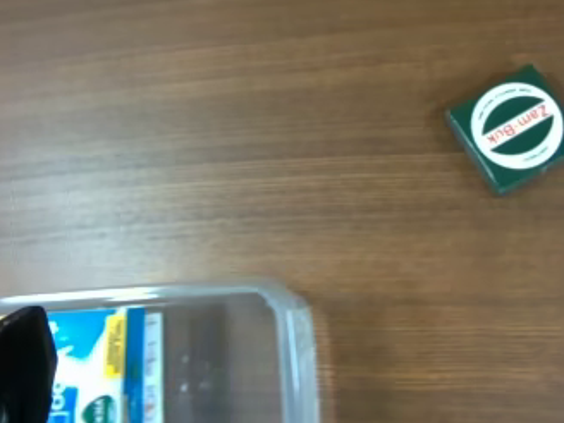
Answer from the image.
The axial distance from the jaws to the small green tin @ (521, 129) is 25 cm.
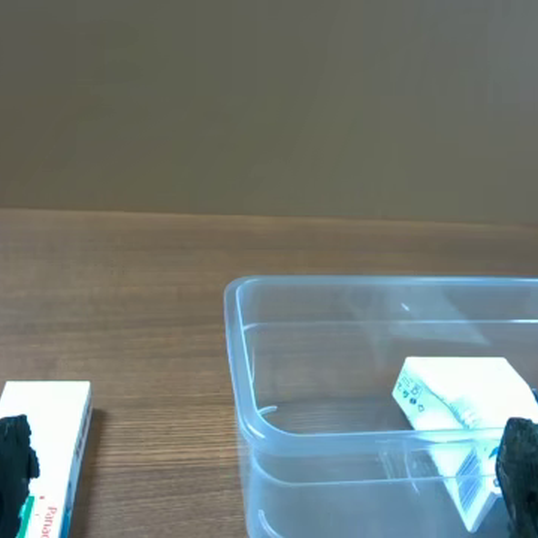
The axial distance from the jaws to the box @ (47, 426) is 14 cm.
